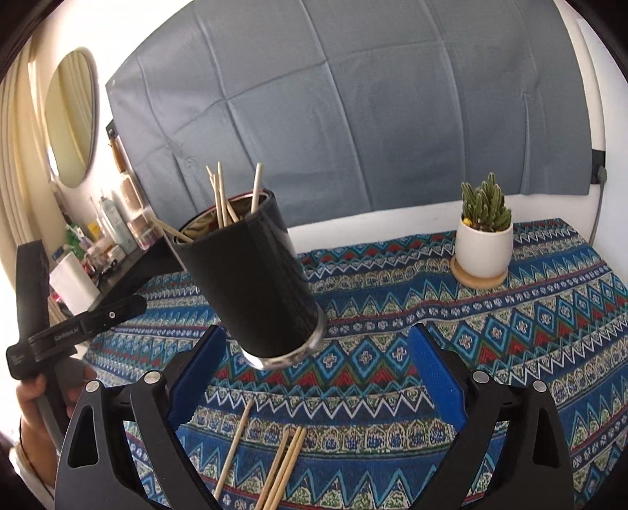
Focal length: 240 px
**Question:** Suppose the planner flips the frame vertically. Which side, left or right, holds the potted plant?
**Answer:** right

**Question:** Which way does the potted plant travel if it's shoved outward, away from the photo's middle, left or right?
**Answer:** right

